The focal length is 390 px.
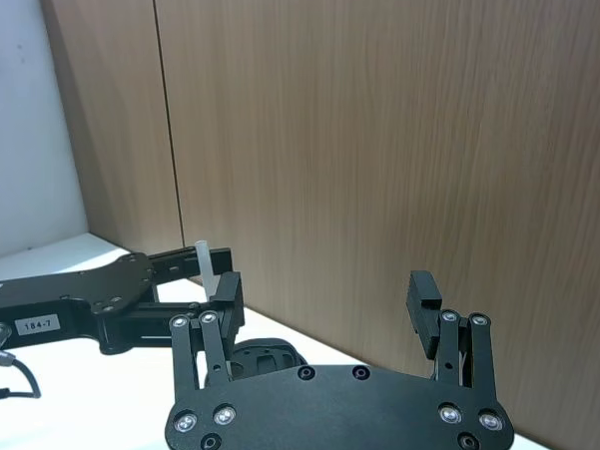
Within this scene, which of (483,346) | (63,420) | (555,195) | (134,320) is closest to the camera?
(483,346)

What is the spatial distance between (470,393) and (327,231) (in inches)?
13.59

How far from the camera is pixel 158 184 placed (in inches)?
28.10

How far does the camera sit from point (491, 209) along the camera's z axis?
337 mm

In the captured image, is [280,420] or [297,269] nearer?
[280,420]

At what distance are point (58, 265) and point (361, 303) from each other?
67.8 centimetres

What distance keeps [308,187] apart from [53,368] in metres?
0.398

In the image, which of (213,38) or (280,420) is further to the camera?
(213,38)

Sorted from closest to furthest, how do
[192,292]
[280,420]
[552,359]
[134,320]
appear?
[280,420] → [134,320] → [552,359] → [192,292]

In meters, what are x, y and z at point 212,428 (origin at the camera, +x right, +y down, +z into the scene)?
(-0.024, 0.055, 0.105)

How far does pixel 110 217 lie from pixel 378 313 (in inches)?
27.69

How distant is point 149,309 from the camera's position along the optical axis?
0.213 meters

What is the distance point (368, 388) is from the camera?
11.5 cm

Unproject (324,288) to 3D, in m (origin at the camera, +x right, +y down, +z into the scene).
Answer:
(0.031, 0.078, 0.480)

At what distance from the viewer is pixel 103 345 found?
205 millimetres

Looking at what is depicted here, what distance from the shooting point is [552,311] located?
0.326 m

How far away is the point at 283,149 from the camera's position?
0.464 m

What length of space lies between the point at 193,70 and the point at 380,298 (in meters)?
0.393

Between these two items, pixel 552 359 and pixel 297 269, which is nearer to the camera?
pixel 552 359

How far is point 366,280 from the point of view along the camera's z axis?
17.21 inches

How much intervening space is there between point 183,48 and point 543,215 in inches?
19.07

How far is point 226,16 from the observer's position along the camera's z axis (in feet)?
1.549

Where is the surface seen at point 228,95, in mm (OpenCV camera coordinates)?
(-92, -167, 505)
